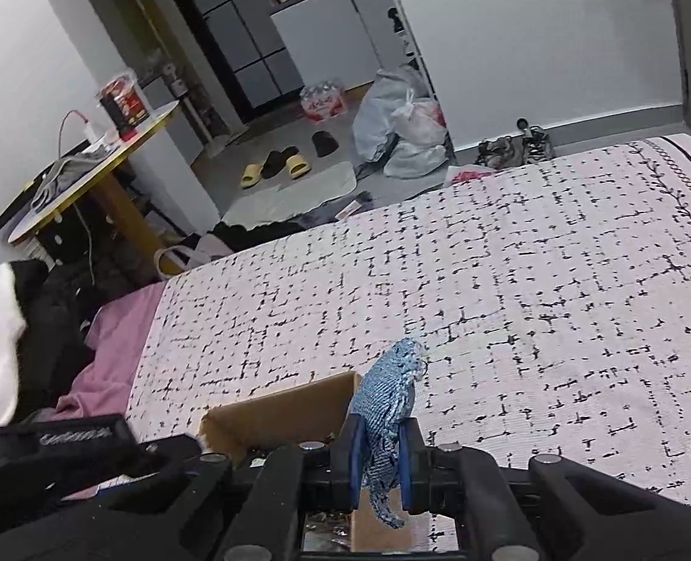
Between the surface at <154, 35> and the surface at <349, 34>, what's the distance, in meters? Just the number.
1.506
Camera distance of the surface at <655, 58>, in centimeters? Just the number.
116.4
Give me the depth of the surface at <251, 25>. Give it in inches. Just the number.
111.5
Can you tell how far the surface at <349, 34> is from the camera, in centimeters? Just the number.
237.0
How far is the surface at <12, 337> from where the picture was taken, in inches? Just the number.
26.0
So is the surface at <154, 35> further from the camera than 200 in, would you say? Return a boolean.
false
